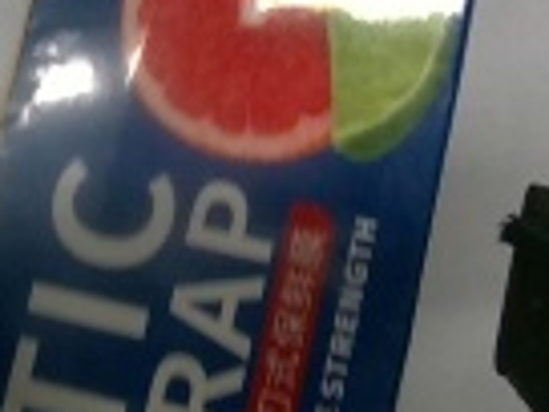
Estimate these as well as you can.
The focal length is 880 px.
[request] What is the depth value of the spot at pixel column 405, row 171? Answer in millimeters. Tell me briefly.
[reply] 104 mm.
[request] What is the distance between the camera and the spot at pixel column 260, row 353? Answer in millimeters. Tell me briefly.
[reply] Approximately 99 mm.
[request] Along the viewing direction, how far away is the spot at pixel column 90, row 179? Answer in millimeters. Tell me briefly.
[reply] 101 mm or so.
[request] Depth reading at the spot at pixel column 333, row 66? Answer in millimeters. Tell me briefly.
[reply] Roughly 105 mm from the viewpoint.
[request] Roughly how far is the spot at pixel column 405, row 171 from the spot at pixel column 260, row 353 in the actual scene? Answer in millimeters. Tell me briefly.
[reply] roughly 26 mm
[request] Please report the distance between the lens and the spot at pixel column 195, row 107. Answer in millimeters. Tell me briefly.
[reply] Somewhere near 103 mm.
